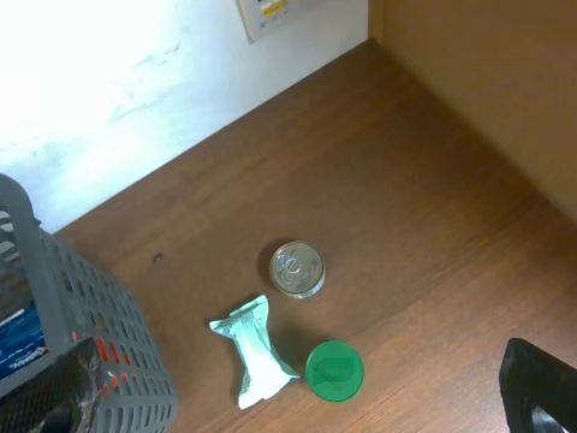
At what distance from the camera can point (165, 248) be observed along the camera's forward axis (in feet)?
2.017

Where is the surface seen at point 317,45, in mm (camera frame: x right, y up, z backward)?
(50, 291, -659)

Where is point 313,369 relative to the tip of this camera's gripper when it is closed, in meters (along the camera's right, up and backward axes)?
(0.024, -0.137, -0.341)

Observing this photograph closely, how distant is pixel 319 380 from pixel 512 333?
0.265 m

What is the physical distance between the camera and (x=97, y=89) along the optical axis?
0.505 meters

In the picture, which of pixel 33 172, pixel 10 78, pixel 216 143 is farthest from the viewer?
pixel 216 143

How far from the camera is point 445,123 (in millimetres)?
626

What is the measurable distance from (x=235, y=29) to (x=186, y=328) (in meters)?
0.428

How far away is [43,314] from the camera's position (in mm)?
298

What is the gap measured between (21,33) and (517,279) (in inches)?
25.87

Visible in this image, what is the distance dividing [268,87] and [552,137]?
0.437 meters

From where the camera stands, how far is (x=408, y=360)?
500 mm

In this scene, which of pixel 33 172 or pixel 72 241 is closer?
pixel 33 172

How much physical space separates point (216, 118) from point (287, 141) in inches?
4.97

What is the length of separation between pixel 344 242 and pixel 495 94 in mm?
297

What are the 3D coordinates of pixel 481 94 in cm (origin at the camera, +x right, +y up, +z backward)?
(28.3, 17.9, -55.7)

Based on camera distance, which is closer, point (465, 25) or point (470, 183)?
point (465, 25)

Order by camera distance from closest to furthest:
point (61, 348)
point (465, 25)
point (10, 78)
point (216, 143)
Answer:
point (61, 348)
point (10, 78)
point (465, 25)
point (216, 143)

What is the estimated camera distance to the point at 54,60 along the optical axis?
1.470 feet

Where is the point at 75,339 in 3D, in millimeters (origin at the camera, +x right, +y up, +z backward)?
(-159, -92, -297)

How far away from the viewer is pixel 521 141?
53.7 cm

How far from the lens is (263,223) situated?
60.6 cm

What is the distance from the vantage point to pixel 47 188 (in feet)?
1.906

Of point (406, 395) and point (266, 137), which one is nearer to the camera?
point (406, 395)

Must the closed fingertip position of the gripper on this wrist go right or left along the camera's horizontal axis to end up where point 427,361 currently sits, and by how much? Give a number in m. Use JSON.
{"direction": "right", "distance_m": 0.176}

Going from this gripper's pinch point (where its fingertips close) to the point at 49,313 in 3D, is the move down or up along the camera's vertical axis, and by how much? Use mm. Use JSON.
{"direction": "down", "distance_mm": 38}

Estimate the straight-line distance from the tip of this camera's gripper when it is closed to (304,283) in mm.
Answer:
439
